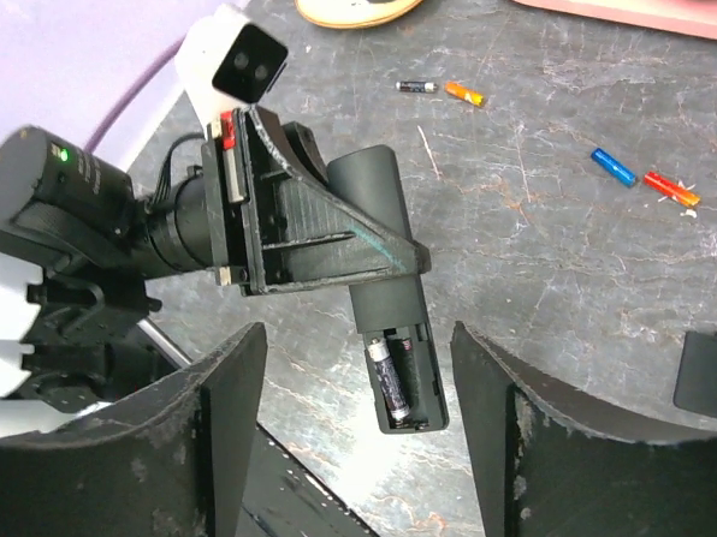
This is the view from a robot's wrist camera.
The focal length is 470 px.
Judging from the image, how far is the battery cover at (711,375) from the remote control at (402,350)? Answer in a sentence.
Between the battery cover at (711,375) and the remote control at (402,350), the distance is 24.1 centimeters.
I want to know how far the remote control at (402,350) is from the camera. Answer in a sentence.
The camera sees the remote control at (402,350) at a depth of 24.3 centimeters.
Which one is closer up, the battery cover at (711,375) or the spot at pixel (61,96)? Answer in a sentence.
Weighing the battery cover at (711,375) against the spot at pixel (61,96) for camera distance, the nearer is the battery cover at (711,375).
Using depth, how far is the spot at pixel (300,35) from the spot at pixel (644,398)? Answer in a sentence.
The Euclidean distance from the spot at pixel (300,35) to the spot at pixel (644,398) measures 54.6 centimeters.
